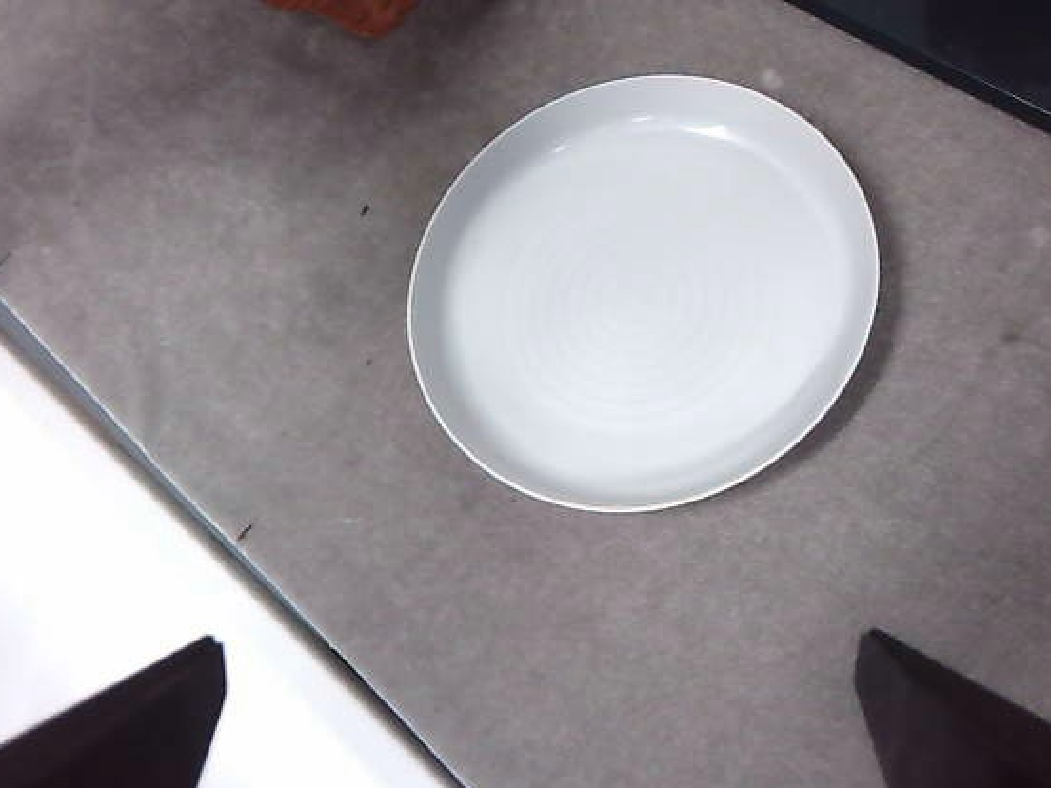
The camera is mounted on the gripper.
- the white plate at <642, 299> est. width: 185 mm
